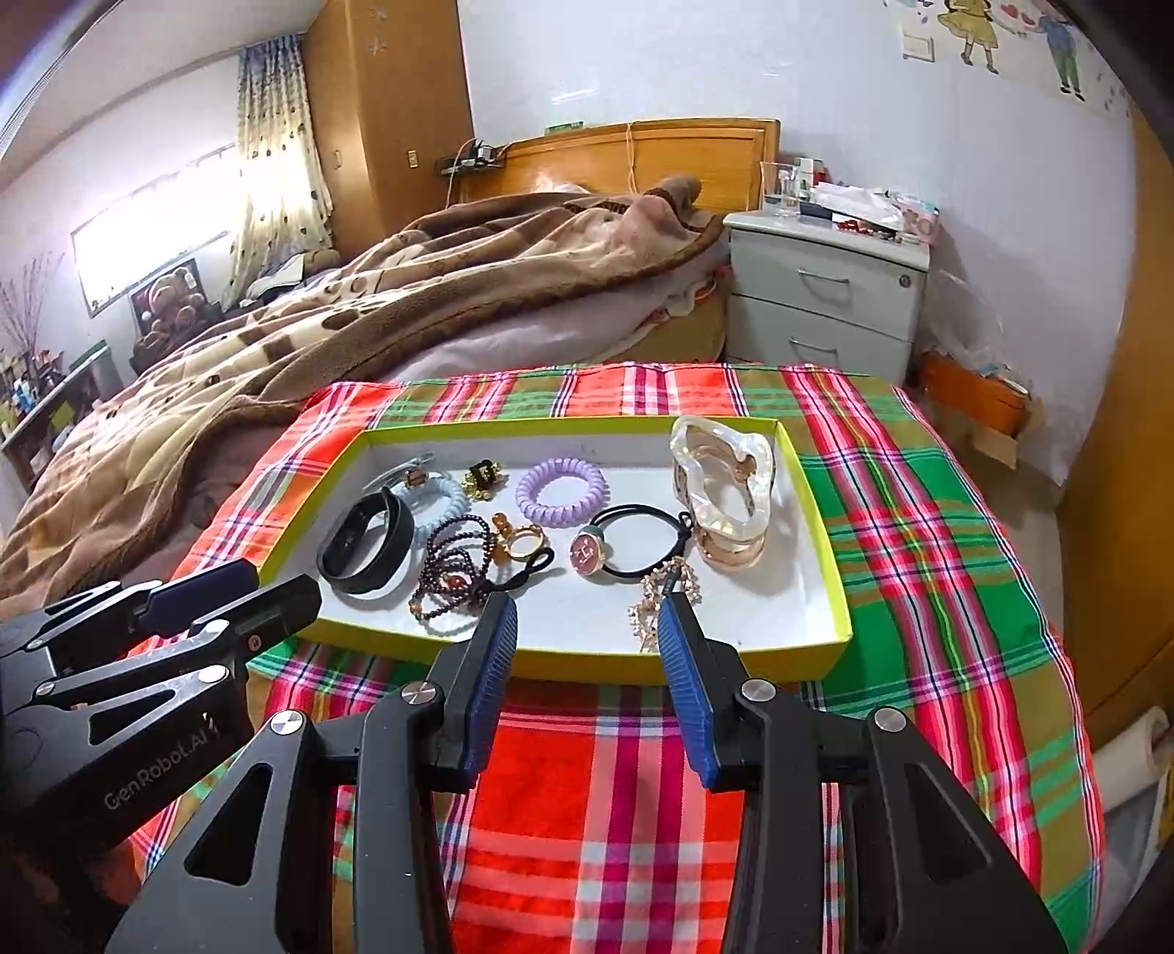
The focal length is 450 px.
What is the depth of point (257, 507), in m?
0.28
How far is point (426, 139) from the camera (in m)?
1.46
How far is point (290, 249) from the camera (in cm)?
181.0
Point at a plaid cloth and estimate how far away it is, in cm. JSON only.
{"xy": [617, 853], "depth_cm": 12.0}
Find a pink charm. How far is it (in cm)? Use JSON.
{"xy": [585, 555], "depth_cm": 21.2}
